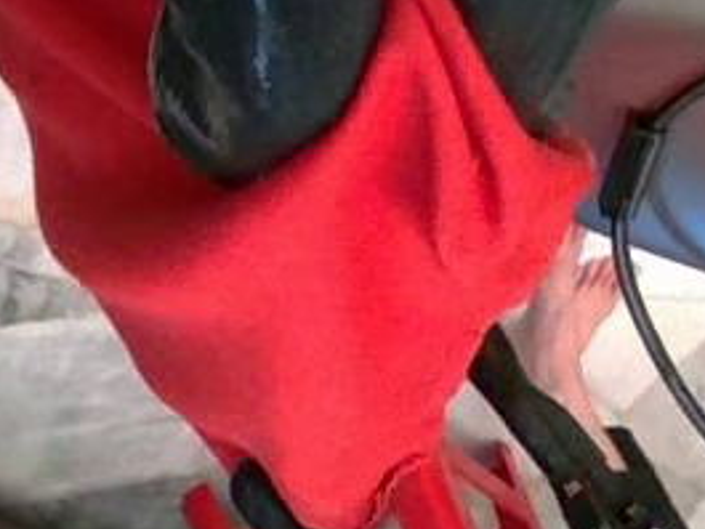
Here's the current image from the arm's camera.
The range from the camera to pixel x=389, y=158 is 2.8 in.
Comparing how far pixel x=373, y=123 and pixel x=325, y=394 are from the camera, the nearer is pixel x=373, y=123.
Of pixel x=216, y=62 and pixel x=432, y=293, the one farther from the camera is pixel x=432, y=293.
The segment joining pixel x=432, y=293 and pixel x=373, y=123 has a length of 0.9 in.
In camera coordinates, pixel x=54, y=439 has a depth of 46.1 in.
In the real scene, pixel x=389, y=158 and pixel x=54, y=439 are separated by 46.0 in, point to point.
